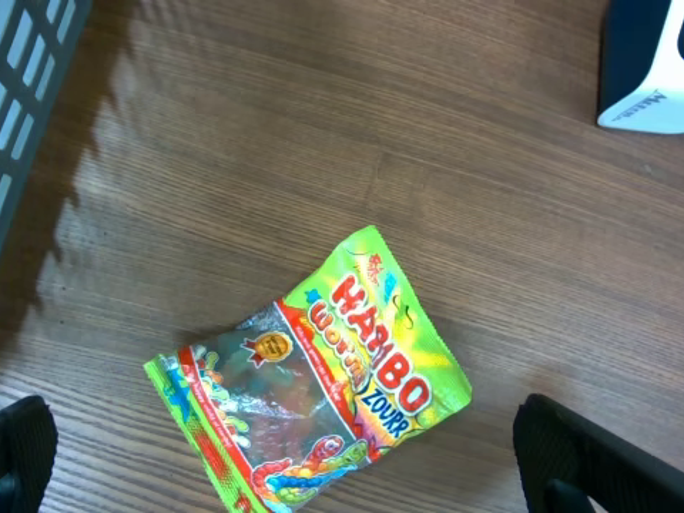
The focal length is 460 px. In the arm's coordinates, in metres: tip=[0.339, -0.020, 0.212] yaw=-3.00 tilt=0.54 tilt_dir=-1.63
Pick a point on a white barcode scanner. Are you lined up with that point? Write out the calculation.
White barcode scanner: at (671, 56)
Going straight down, the gripper lands at: (247, 333)
Offset right in the image ≈ 0.271 m
Offset up in the image ≈ 0.182 m
Image right, in the arm's axes = (cos(yaw), sin(yaw)) = (cos(-3.00), sin(-3.00)) = (-0.990, -0.141)
Image up, in the arm's axes = (-sin(yaw), cos(yaw)) = (0.141, -0.990)
Move = offset right × image right + offset up × image up = 0.271 × (-0.990, -0.141) + 0.182 × (0.141, -0.990) = (-0.243, -0.218) m
Goal = tip + move = (0.339, -0.020) + (-0.243, -0.218) = (0.096, -0.238) m
Distance to move = √((-0.243)² + (-0.218)²) = 0.326 m
Lined up (within 0.02 m)? 0.326 ≥ 0.02, so no
